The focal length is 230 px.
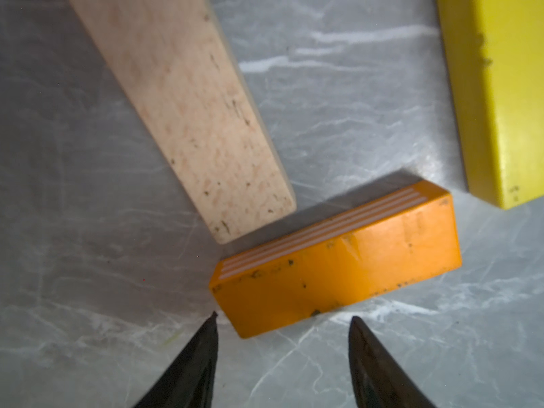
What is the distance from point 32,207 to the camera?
9.2 centimetres

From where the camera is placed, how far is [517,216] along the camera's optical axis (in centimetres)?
8.3

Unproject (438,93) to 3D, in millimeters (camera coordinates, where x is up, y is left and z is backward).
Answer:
(33, -54, -70)

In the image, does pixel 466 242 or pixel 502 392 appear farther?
pixel 502 392

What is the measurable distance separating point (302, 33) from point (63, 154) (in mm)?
89

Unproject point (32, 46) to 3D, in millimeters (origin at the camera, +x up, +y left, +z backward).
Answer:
(45, 72, -73)

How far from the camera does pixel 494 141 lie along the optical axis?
0.208ft

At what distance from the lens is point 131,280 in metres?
0.10

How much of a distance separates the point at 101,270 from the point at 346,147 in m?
0.11

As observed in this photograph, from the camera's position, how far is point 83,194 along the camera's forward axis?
0.292ft

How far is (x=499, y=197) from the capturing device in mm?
68

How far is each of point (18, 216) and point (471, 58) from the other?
162 mm

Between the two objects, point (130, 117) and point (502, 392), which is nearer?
point (130, 117)

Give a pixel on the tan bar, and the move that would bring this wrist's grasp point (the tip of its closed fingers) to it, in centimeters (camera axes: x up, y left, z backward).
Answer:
(192, 117), offset (7.1, 2.7, 3.2)

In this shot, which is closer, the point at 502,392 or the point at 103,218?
the point at 103,218

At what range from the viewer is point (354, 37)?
0.216ft

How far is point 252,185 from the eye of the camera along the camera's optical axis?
0.228ft

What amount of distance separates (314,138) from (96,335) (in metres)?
0.13
